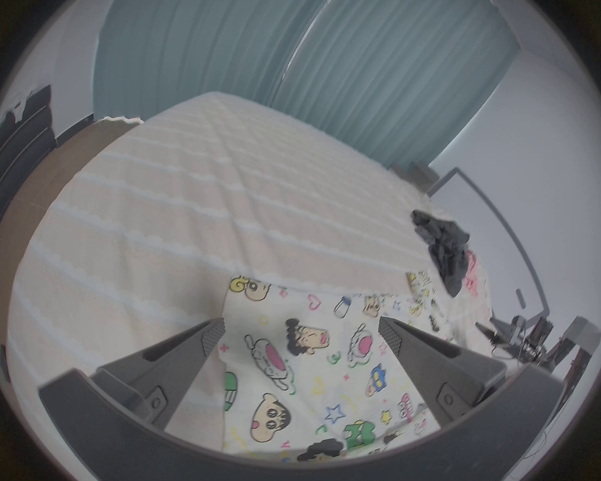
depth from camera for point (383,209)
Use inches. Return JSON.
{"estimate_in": 21.7}
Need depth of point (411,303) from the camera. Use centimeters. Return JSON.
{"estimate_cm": 30.7}
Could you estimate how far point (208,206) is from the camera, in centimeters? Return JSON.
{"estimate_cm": 23.1}
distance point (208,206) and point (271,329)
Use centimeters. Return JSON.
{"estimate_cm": 19.8}
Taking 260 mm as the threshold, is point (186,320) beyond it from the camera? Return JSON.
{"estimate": false}
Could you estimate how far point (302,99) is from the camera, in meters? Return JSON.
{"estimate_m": 0.938}
